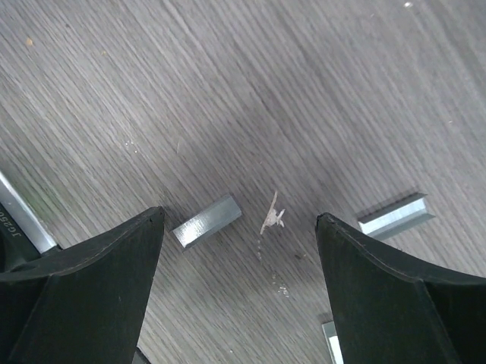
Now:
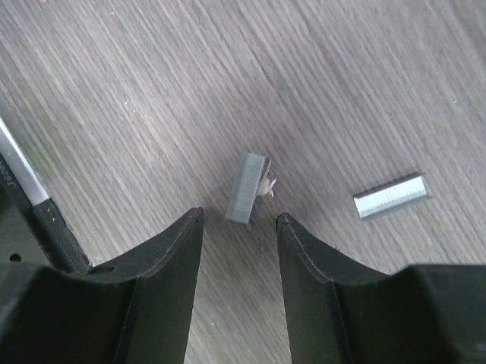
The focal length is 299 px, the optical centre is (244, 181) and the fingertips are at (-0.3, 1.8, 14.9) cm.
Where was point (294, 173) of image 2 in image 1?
[299, 201]
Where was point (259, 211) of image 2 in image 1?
[268, 241]
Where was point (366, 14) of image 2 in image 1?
[361, 39]
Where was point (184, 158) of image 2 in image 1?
[191, 195]
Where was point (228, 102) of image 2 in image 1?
[230, 137]
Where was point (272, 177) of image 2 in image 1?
[279, 208]
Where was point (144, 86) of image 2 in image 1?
[144, 126]
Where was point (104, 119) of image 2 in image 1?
[105, 161]
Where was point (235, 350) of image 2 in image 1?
out of view
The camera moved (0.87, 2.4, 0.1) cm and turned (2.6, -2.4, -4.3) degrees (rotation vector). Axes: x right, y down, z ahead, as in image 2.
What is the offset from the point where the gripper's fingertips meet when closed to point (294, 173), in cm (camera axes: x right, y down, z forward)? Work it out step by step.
Match in image 1: (299, 201)
Lens distortion: small
Corrected for the turn = (299, 201) rotated by (-2.6, 2.4, 4.3) degrees = (310, 220)
Disparity in y = 220 - 173 = 47 px
Pixels from centre = 220 - 181 = 39 px
Depth = (focal length × move down - pixels from centre × move ahead) / disparity = (299 × 2.4 - 39 × 0.1) / 47 = (717.6 - 3.9) / 47 = 713.7 / 47 = 15.2 cm
Right of the camera = (x - centre x) × depth / focal length = (294 - 244) × 15.2 / 299 = 2.5 cm
Down from the camera = (y - centre y) × depth / focal length = (173 - 181) × 15.2 / 299 = -0.4 cm
Offset = (right, down, depth) - fingertips = (2.5, -0.4, 15.2) - (-0.3, 1.8, 14.9) = (2.8, -2.2, 0.3) cm
Between the fingers? no
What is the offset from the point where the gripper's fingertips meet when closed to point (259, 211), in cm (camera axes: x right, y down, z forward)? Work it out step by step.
Match in image 1: (268, 241)
Lens distortion: small
Corrected for the turn = (268, 241) rotated by (-2.6, 2.4, 4.3) degrees = (276, 258)
Disparity in y = 258 - 211 = 47 px
Pixels from centre = 258 - 181 = 77 px
Depth = (focal length × move down - pixels from centre × move ahead) / disparity = (299 × 2.4 - 77 × 0.1) / 47 = (717.6 - 7.7) / 47 = 709.9 / 47 = 15.1 cm
Right of the camera = (x - centre x) × depth / focal length = (259 - 244) × 15.1 / 299 = 0.8 cm
Down from the camera = (y - centre y) × depth / focal length = (211 - 181) × 15.1 / 299 = 1.5 cm
Offset = (right, down, depth) - fingertips = (0.8, 1.5, 15.1) - (-0.3, 1.8, 14.9) = (1.1, -0.3, 0.2) cm
Between the fingers? yes
